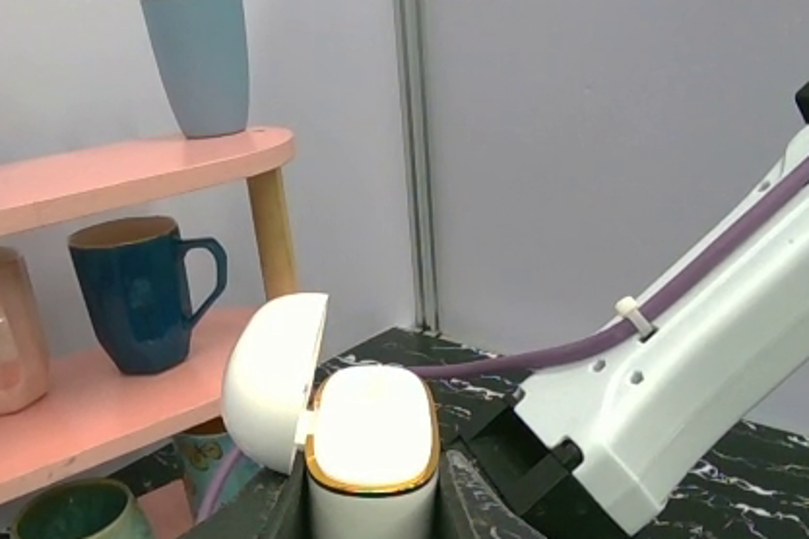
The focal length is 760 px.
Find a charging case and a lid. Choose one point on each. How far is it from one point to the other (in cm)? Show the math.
Charging case: pixel (365, 435), depth ≈ 12.7 cm
Lid: pixel (270, 371), depth ≈ 12.2 cm
Offset across the image ≈ 1.9 cm
Depth offset = 12.7 - 12.2 = 0.5 cm
Total distance = sqrt(offset across the image^2 + depth offset^2) = sqrt(1.9^2 + 0.5^2) = 2.0 cm
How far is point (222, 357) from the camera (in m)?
0.62
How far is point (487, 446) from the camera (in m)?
0.32
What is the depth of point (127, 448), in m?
0.53
